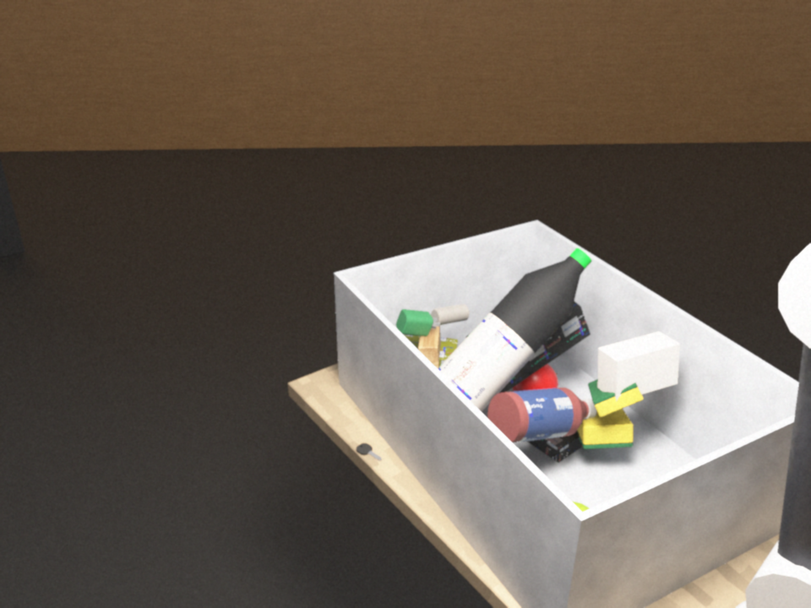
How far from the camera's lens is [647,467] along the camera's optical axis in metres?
1.229

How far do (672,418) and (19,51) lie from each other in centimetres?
412.6

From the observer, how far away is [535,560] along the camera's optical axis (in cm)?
95.3

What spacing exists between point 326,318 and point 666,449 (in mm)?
1945

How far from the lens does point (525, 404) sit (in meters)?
1.105

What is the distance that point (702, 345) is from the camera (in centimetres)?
117.2

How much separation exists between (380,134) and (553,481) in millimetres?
3616

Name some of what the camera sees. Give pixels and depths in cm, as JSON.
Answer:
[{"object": "bottle", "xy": [539, 413], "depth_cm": 111.1}, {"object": "sponge", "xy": [606, 431], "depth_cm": 118.1}]

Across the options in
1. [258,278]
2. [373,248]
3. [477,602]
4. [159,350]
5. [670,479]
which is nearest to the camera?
[670,479]

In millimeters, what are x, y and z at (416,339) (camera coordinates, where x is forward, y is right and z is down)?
(1348, 17, 59)

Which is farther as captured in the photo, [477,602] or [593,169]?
[593,169]

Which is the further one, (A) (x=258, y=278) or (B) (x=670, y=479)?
(A) (x=258, y=278)

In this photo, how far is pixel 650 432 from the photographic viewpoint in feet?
4.255

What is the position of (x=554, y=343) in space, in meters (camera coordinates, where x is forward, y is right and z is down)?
(1.264, 0.231, 0.061)

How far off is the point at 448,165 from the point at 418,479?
131.60 inches

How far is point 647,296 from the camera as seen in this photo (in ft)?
4.090

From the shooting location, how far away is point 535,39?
4358mm

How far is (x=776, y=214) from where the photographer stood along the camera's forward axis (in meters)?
3.889
